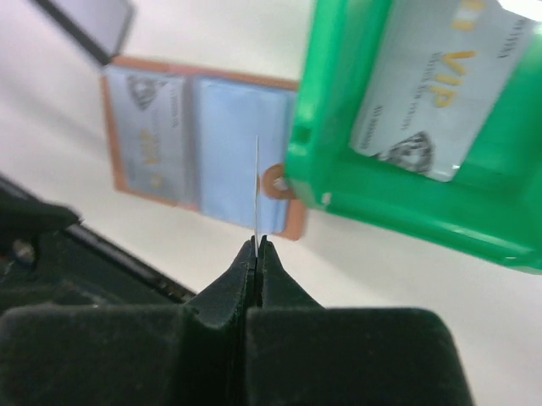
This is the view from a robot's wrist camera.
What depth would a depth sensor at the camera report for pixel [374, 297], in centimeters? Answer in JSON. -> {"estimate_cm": 23.4}
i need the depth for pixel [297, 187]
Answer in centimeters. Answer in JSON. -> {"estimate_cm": 14.4}
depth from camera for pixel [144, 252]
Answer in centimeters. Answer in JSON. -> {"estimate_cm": 30.6}
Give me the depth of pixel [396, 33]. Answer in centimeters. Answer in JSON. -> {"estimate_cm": 15.9}
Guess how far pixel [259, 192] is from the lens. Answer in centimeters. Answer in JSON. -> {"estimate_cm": 21.8}
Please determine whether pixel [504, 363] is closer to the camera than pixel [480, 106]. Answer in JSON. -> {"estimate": false}
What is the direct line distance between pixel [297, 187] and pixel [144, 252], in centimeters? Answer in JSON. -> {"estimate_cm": 21.3}
